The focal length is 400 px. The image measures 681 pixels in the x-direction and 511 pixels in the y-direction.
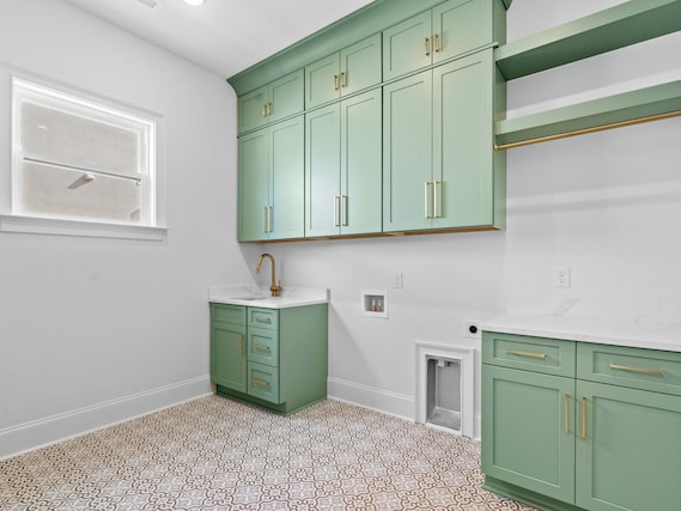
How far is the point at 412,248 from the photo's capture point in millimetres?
2978

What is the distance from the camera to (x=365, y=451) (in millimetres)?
2462

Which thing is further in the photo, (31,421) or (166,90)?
(166,90)

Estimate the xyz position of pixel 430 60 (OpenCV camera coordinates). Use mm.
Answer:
(575, -1250, 2556)

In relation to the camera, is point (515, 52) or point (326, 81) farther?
point (326, 81)

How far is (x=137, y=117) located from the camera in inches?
121

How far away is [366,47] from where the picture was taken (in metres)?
2.87

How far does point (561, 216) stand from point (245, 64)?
2.80m

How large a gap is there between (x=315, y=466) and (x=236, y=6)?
2.97m

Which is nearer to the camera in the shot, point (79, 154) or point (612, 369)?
point (612, 369)

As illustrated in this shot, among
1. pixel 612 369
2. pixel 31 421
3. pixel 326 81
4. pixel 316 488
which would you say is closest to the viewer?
pixel 612 369

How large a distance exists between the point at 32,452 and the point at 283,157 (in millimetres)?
2667

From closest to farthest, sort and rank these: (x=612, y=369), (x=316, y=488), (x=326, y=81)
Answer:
1. (x=612, y=369)
2. (x=316, y=488)
3. (x=326, y=81)

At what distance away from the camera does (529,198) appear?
2.47 m

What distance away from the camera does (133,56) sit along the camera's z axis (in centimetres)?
304

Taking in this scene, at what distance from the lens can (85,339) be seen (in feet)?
9.09

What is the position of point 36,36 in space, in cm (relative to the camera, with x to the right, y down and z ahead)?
(-193, -139, 254)

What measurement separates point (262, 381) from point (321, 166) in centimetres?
174

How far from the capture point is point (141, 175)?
10.4 ft

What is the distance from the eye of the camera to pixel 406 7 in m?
2.63

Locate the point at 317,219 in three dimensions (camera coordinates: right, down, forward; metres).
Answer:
(-0.18, -0.29, 3.19)

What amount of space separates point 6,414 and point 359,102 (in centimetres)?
303

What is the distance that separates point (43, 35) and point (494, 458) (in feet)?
12.0
